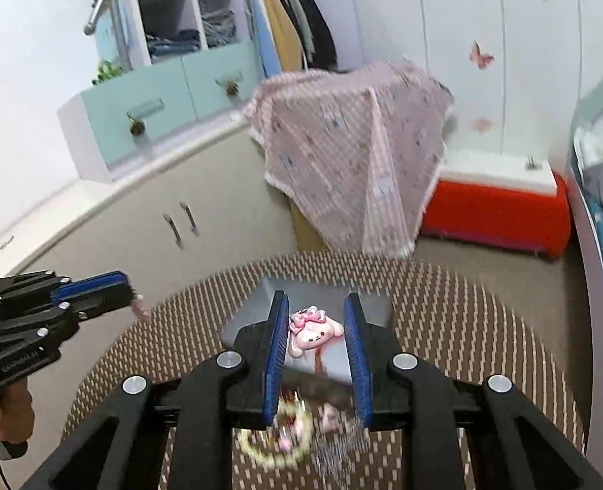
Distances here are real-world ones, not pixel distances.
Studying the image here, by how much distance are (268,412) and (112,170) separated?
933mm

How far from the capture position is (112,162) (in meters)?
0.775

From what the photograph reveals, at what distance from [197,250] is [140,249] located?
214mm

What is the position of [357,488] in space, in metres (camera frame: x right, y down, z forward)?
(0.042, 0.200, 0.196)

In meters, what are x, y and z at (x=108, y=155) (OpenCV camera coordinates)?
(-0.562, -0.248, 0.757)

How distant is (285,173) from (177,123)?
44.5 cm

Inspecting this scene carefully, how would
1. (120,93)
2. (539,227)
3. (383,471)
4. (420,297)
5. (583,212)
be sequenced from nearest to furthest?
(383,471) < (420,297) < (120,93) < (583,212) < (539,227)

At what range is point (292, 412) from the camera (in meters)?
0.261

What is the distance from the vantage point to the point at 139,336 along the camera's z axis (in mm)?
379

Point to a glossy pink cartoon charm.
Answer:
[313,333]

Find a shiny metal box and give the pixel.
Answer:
(366, 300)

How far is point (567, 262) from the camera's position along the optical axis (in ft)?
3.596

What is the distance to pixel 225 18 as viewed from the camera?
98.1 centimetres

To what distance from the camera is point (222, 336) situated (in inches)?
10.89

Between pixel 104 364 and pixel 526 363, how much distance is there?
50.1cm

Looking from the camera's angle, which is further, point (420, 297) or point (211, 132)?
point (211, 132)

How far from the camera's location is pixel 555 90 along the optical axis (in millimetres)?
945

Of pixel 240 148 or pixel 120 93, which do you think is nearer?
pixel 120 93

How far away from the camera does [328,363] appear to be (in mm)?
231
